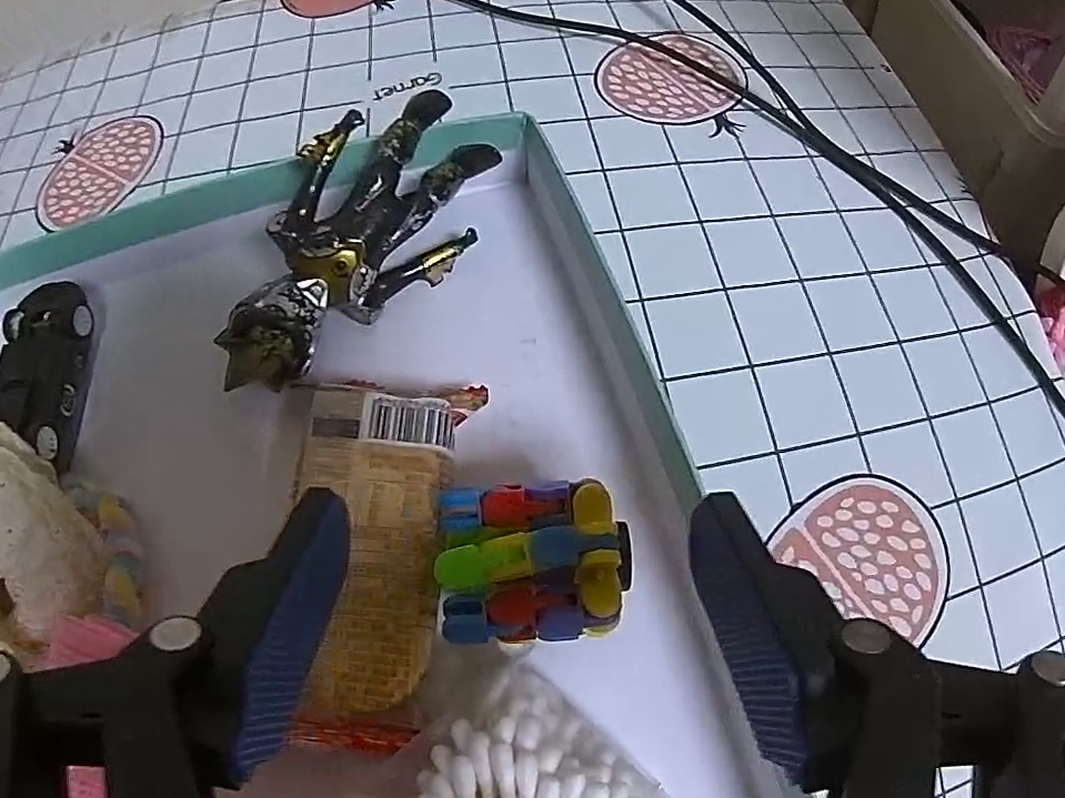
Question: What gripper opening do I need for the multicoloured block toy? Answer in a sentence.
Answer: That'd be about 0.042m.

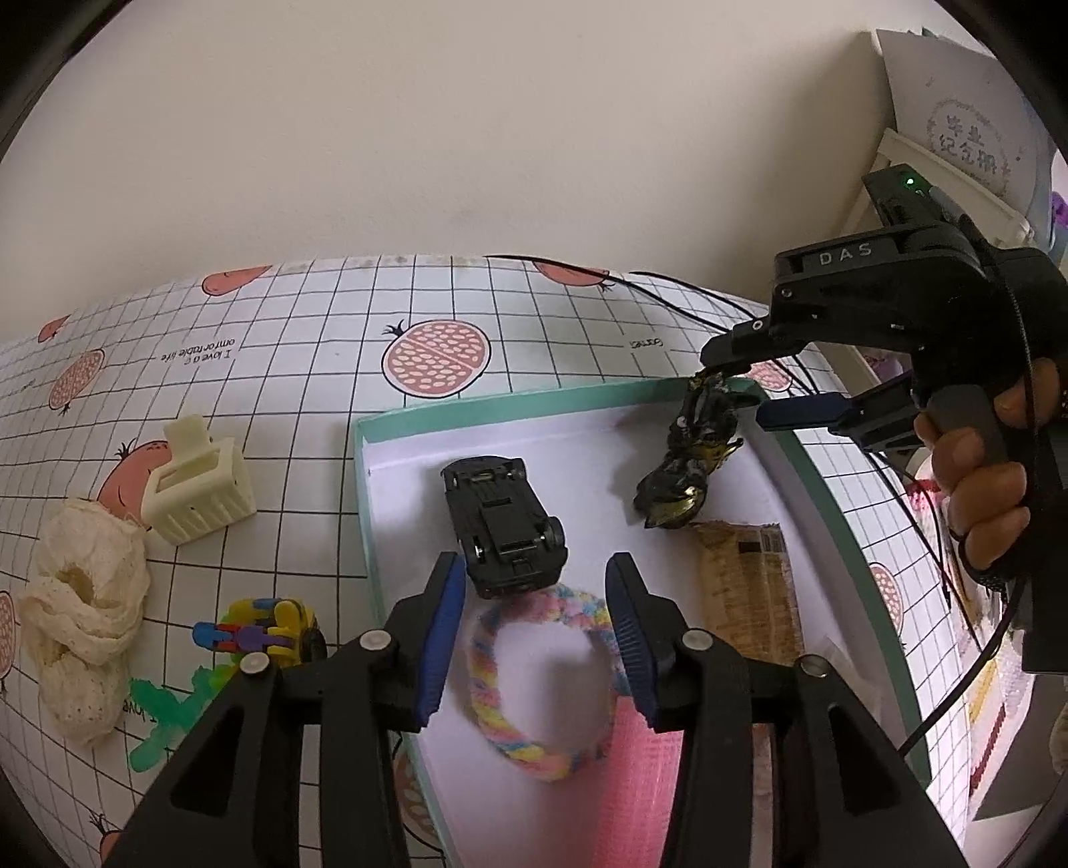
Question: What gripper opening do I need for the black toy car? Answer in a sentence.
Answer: That'd be about 0.033m.

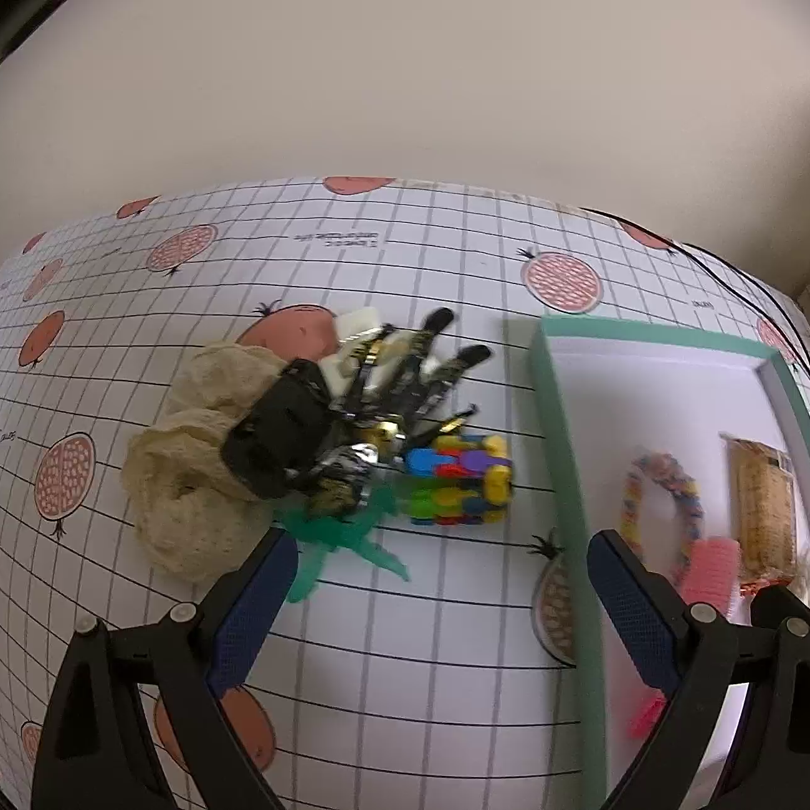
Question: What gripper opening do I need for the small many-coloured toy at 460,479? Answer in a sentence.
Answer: That'd be about 0.041m.

